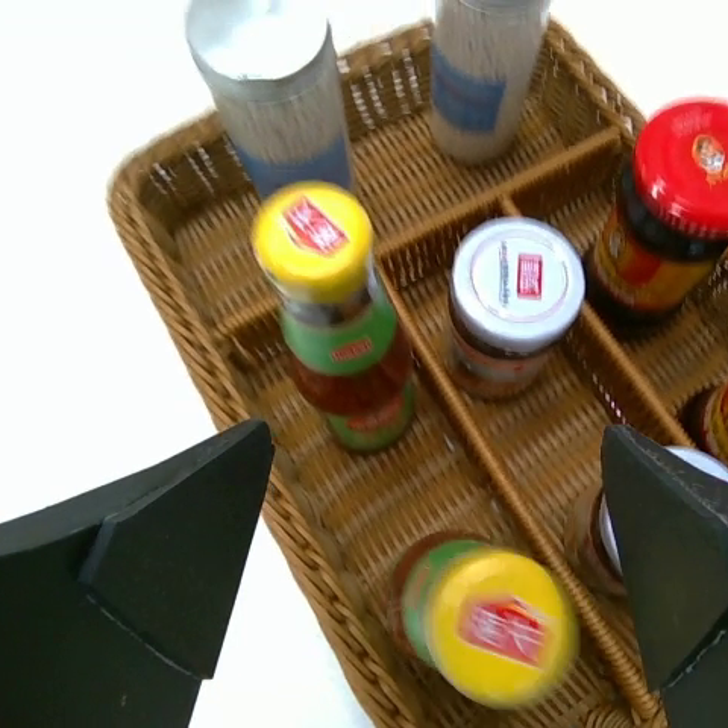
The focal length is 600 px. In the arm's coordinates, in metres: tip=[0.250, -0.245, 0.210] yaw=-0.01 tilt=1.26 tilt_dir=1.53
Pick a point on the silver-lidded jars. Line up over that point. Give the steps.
Silver-lidded jars: pixel (514, 279)
Where the gripper would land: (413, 526)
Gap right in the image: about 0.040 m
Gap up in the image: about 0.098 m
Image right, in the arm's axes = (cos(yaw), sin(yaw)) = (cos(-0.01), sin(-0.01)) = (1.000, -0.010)
Image up, in the arm's axes = (-sin(yaw), cos(yaw)) = (0.010, 1.000)
Move = gap right * image right + gap up * image up = 0.040 * (1.000, -0.010) + 0.098 * (0.010, 1.000) = (0.041, 0.098) m
New position = tip + move = (0.250, -0.245) + (0.041, 0.098) = (0.291, -0.147) m
Distance to move = sqrt(0.041^2 + 0.098^2) = 0.106 m
Lined up before the move (within 0.02 m)? 0.106 >= 0.02, so no
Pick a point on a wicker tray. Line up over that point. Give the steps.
Wicker tray: pixel (155, 273)
Where the gripper would land: (413, 526)
Gap right in the image: about -0.138 m
Gap up in the image: about 0.118 m
Image right, in the arm's axes = (cos(yaw), sin(yaw)) = (cos(-0.01), sin(-0.01)) = (1.000, -0.010)
Image up, in the arm's axes = (-sin(yaw), cos(yaw)) = (0.010, 1.000)
Move = gap right * image right + gap up * image up = -0.138 * (1.000, -0.010) + 0.118 * (0.010, 1.000) = (-0.137, 0.119) m
New position = tip + move = (0.250, -0.245) + (-0.137, 0.119) = (0.113, -0.126) m
Distance to move = sqrt((-0.137)^2 + 0.119^2) = 0.181 m
Lined up before the move (within 0.02 m)? 0.181 >= 0.02, so no
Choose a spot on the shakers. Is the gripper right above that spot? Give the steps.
Shakers: pixel (270, 78)
Where the gripper would land: (413, 526)
Gap right in the image: about -0.067 m
Gap up in the image: about 0.155 m
Image right, in the arm's axes = (cos(yaw), sin(yaw)) = (cos(-0.01), sin(-0.01)) = (1.000, -0.010)
Image up, in the arm's axes = (-sin(yaw), cos(yaw)) = (0.010, 1.000)
Move = gap right * image right + gap up * image up = -0.067 * (1.000, -0.010) + 0.155 * (0.010, 1.000) = (-0.065, 0.156) m
New position = tip + move = (0.250, -0.245) + (-0.065, 0.156) = (0.185, -0.089) m
Distance to move = sqrt((-0.065)^2 + 0.156^2) = 0.169 m
Lined up (within 0.02 m)? 0.169 >= 0.02, so no
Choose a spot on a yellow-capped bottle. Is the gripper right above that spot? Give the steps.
Yellow-capped bottle: pixel (489, 625)
Where the gripper would land: (413, 526)
Gap right in the image: about 0.020 m
Gap up in the image: about -0.045 m
Image right, in the arm's axes = (cos(yaw), sin(yaw)) = (cos(-0.01), sin(-0.01)) = (1.000, -0.010)
Image up, in the arm's axes = (-sin(yaw), cos(yaw)) = (0.010, 1.000)
Move = gap right * image right + gap up * image up = 0.020 * (1.000, -0.010) + (-0.045) * (0.010, 1.000) = (0.020, -0.045) m
New position = tip + move = (0.250, -0.245) + (0.020, -0.045) = (0.270, -0.290) m
Distance to move = sqrt(0.020^2 + (-0.045)^2) = 0.049 m
Lined up (within 0.02 m)? 0.049 >= 0.02, so no
